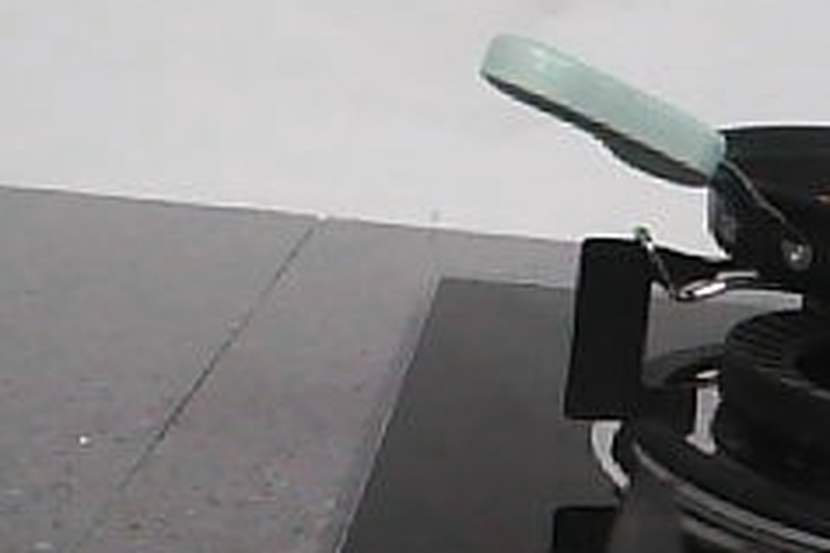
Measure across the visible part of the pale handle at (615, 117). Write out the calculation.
True span: about 6.1 cm
Edge pixels: (485, 52), (717, 168)
Span in pixels = sqrt((717 - 485)^2 + (168 - 52)^2) = 259 px
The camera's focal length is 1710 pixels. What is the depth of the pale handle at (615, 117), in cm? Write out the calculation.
Distance = focal length * true span / span in pixels = 1710 * 6.1 / 259 = 40.3 cm
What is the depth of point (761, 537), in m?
0.416
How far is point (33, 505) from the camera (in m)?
0.422
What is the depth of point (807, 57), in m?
0.727
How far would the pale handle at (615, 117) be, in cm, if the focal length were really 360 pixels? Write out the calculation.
Distance = focal length * true span / span in pixels = 360 * 6.1 / 259 = 8.5 cm
